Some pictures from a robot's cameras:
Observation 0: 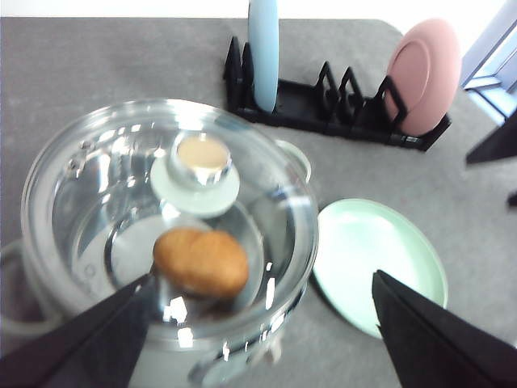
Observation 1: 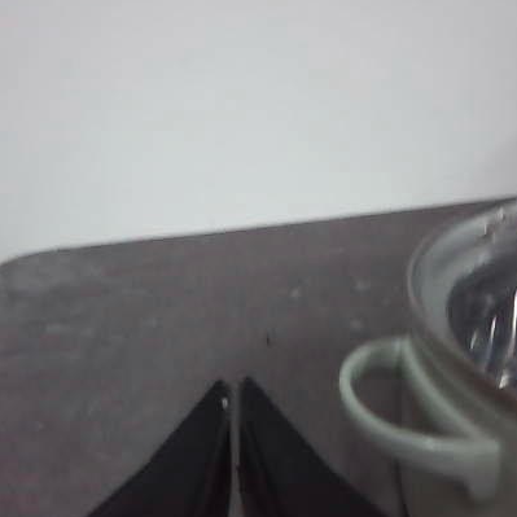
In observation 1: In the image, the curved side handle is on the right.
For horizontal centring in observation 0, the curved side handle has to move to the right.
